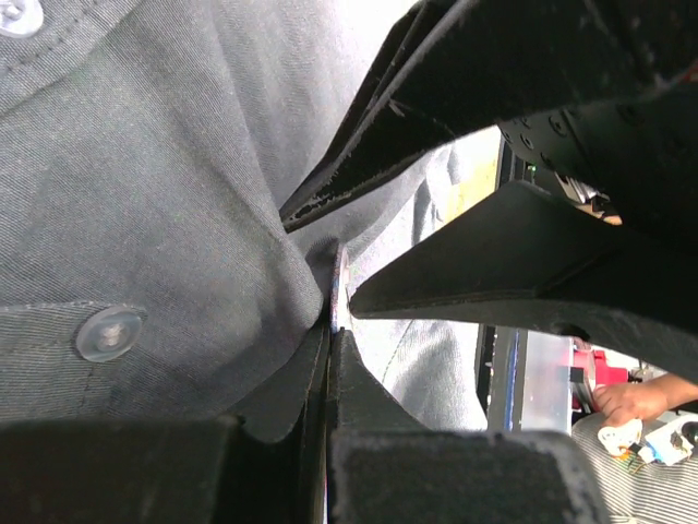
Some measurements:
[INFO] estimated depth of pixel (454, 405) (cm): 21
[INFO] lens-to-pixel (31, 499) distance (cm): 3
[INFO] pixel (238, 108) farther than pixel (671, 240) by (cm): 3
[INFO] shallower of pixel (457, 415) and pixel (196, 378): pixel (196, 378)
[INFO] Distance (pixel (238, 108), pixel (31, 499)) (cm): 11
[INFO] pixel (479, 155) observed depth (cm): 37
